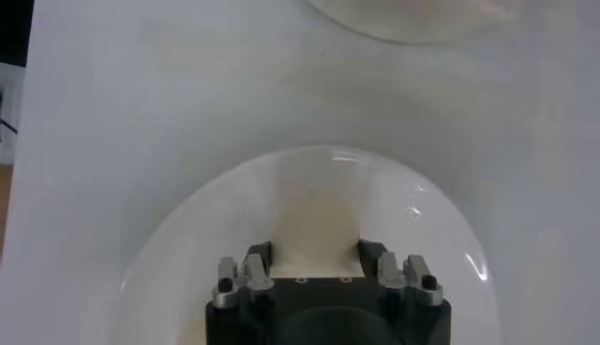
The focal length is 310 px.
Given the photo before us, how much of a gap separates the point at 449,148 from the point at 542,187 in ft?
0.362

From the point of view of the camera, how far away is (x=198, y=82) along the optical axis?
24.4 cm

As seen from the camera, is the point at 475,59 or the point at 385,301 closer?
the point at 385,301

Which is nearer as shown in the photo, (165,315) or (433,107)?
(165,315)

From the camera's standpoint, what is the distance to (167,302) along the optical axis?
0.225 metres

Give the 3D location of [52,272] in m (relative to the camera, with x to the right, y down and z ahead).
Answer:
(-0.182, 0.069, 0.223)

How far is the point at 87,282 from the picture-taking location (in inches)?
8.94

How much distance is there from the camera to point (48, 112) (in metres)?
0.223

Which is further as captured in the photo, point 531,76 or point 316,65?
point 531,76

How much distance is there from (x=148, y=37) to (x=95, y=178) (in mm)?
115

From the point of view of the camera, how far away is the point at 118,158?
0.232m

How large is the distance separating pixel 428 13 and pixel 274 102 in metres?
0.167

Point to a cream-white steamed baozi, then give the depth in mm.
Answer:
(319, 224), 239 mm

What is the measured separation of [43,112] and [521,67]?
0.418m

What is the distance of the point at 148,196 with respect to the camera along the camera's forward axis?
9.29 inches

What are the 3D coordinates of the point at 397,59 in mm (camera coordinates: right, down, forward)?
(85, -107, 277)

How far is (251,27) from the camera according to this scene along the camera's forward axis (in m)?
0.252

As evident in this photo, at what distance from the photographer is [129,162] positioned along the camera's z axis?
0.233 meters
